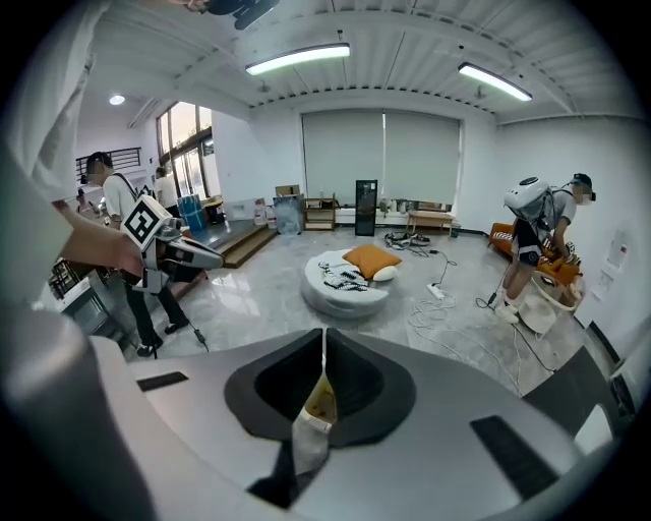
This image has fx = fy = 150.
Which is at less depth: the point at [431, 309] or the point at [269, 235]?
(A) the point at [269, 235]
(B) the point at [431, 309]
B
In this picture, how far from the camera is the point at [368, 225]?
(A) 2.82 meters
(B) 1.60 meters
A
Which one is deeper in the image, the point at [312, 249] or the point at [269, 213]?
(A) the point at [269, 213]
(B) the point at [312, 249]
A
The point at [215, 246] is how far from the camera?
(A) 1.28 meters
(B) 2.35 meters
B
Would the point at [442, 191] be more than 1 meter from the camera in this shot?
(A) No
(B) Yes
B
